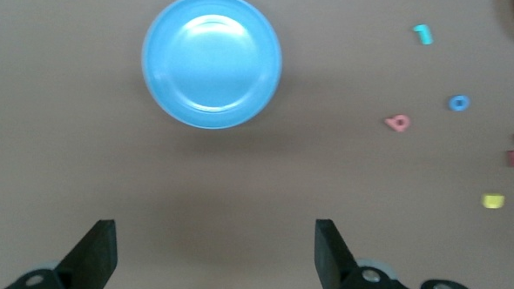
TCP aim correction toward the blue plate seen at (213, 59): left 2.8cm, up 9.2cm
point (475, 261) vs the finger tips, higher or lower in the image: lower
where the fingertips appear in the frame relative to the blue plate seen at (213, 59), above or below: below
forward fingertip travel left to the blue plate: 35.3cm
